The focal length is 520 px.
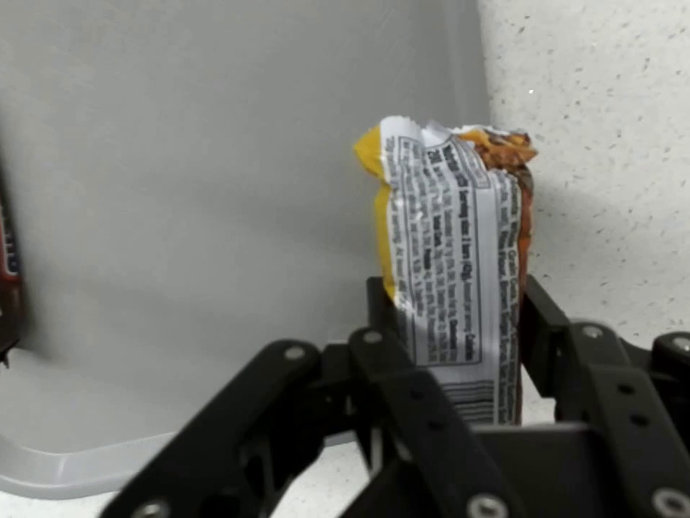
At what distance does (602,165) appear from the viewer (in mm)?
235

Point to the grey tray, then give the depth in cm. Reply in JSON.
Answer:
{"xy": [194, 188], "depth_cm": 23.2}

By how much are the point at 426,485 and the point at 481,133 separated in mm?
102

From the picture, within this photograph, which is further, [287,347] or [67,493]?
[67,493]

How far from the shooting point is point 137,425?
29.5cm

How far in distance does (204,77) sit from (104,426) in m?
0.201

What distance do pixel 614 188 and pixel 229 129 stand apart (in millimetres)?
175

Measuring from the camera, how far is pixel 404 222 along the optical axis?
0.136 meters

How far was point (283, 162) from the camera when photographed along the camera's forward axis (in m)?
0.228

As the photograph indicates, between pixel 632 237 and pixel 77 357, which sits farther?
pixel 77 357

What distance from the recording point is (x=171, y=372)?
0.914ft

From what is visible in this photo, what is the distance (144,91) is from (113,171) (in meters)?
0.038

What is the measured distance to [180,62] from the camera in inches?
8.22

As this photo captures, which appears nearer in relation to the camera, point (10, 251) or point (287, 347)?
point (287, 347)

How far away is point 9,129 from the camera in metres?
0.219

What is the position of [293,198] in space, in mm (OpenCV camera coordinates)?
(-23, -27, 236)

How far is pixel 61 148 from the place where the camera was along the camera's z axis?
0.224m

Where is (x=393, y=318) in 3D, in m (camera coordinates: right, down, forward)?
(0.014, 0.017, 0.146)

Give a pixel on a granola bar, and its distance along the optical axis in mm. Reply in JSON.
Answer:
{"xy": [448, 216], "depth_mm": 134}
